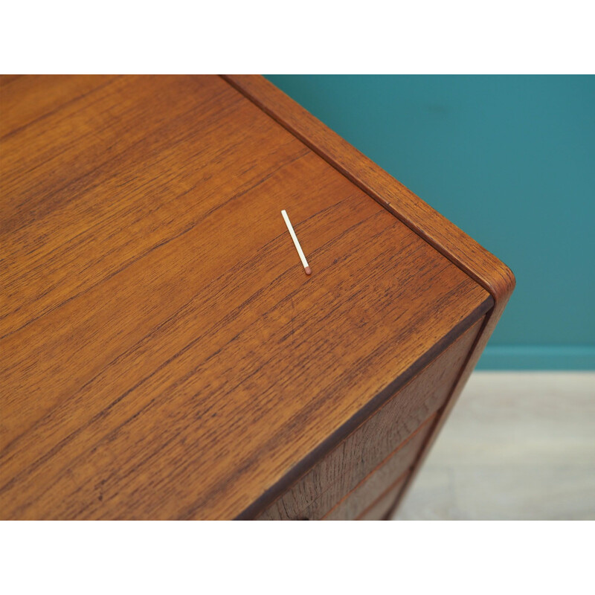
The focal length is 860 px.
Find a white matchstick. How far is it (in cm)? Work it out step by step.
Location: (296, 243)
Edge pixels: (282, 210), (309, 274)
Span in pixels = sqrt((309 - 282)**2 + (274 - 210)**2) = 69 px
True span ~ 4.1 cm
Distance = focal length * true span / span in pixels = 860 * 4.1 / 69 = 51.1 cm
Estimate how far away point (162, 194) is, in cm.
55.4
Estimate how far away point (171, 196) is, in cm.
55.3
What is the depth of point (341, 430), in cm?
46.7
